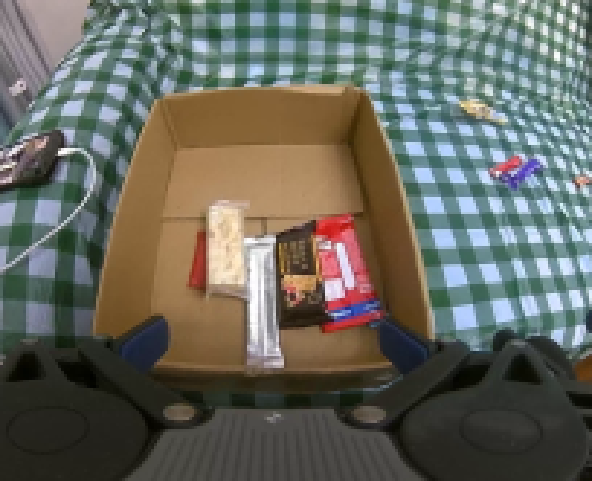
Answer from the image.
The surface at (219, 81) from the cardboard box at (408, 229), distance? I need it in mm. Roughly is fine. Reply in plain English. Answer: Around 495mm.
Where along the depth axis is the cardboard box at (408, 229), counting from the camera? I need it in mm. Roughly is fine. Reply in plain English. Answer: It's roughly 273mm from the lens.
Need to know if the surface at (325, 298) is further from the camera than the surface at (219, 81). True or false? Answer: False.
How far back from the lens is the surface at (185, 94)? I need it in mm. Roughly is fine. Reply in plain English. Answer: Roughly 368mm.
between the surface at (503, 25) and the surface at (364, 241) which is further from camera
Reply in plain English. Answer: The surface at (503, 25) is further.
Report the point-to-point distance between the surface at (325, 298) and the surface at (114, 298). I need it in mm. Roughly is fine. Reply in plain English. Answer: They're about 205mm apart.
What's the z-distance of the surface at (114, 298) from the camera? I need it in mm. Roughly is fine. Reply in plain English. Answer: Maybe 254mm.
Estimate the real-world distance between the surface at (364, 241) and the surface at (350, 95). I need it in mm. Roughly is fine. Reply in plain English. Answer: Around 186mm.
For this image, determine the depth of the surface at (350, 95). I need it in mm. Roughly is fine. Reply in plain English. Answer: It's 379mm away.
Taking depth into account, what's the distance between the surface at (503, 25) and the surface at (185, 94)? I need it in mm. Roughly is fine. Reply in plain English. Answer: Straight line: 698mm.
